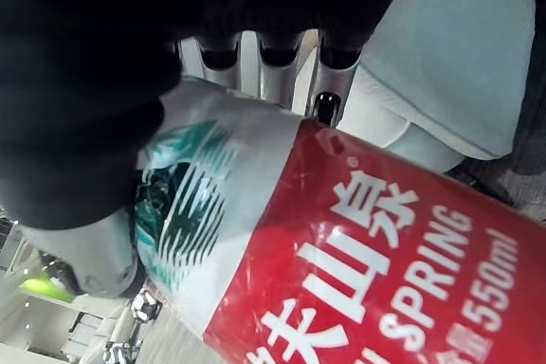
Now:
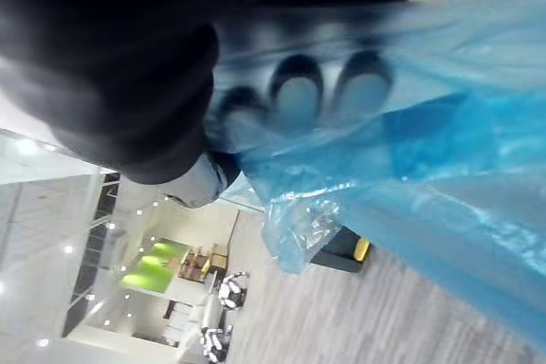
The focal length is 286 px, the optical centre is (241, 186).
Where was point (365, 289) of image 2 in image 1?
hidden
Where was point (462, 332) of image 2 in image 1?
hidden
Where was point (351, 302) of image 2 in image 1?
hidden
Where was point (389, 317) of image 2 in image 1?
hidden
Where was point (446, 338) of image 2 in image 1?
hidden
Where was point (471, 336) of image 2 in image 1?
hidden
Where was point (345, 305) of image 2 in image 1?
hidden
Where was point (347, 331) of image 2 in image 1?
hidden
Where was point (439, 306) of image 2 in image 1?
hidden
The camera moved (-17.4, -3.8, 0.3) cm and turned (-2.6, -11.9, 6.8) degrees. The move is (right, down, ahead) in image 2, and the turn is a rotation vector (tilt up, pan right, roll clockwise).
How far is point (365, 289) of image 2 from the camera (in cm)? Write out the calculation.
In image 1: hidden, so can't triangulate
Depth ≈ 136.1 cm
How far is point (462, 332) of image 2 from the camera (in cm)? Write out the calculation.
In image 1: hidden, so can't triangulate
Depth ≈ 82.8 cm
